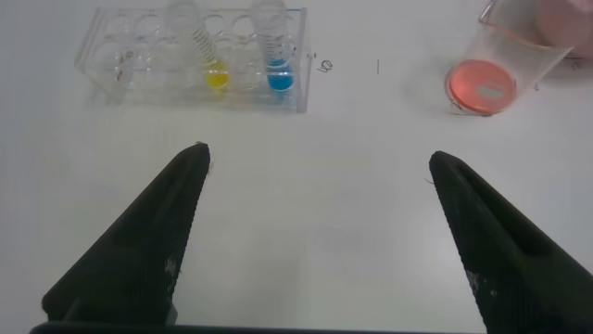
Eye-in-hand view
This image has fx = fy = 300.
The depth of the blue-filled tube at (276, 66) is 294 mm.
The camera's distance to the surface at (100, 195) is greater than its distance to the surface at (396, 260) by 50 mm.
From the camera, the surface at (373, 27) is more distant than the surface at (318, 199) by 72 mm.
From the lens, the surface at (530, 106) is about 327 mm away.
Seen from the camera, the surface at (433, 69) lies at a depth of 354 mm.
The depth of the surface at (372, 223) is 298 mm.
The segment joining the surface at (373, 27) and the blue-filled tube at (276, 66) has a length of 169 mm.
